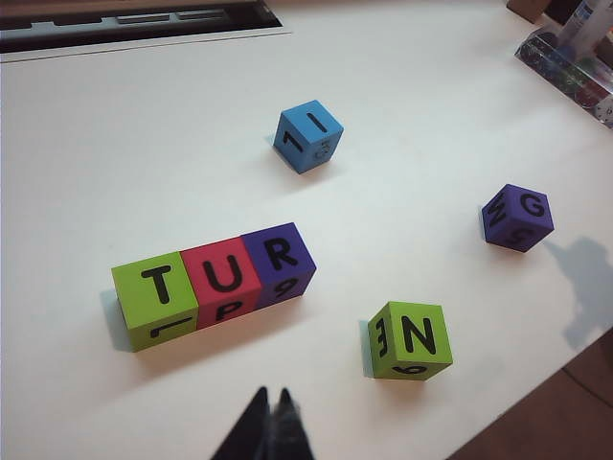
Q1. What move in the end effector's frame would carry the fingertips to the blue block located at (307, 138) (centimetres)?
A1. left 0.2; down 5.6; forward 38.0

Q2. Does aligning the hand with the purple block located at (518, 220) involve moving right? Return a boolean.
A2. true

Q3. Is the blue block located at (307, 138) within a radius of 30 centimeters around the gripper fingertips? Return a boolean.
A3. false

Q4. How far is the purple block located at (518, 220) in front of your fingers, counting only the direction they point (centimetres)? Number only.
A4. 35.4

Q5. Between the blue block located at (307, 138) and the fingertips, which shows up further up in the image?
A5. the blue block located at (307, 138)

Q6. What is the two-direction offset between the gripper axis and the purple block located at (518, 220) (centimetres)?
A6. right 22.5; down 13.9

